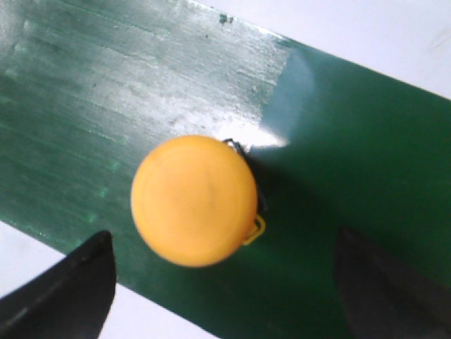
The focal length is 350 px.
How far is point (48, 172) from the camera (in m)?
0.19
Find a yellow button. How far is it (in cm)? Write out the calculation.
Pixel: (194, 188)
Edges: (194, 135), (194, 266)
Size in pixels = 266 − 135 = 131 px
Real size ≈ 4.2 cm
Depth = focal length × real size / size in pixels = 350 × 4.2 / 131 = 11.2 cm
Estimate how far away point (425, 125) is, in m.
0.16
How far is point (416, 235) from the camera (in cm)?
16.3
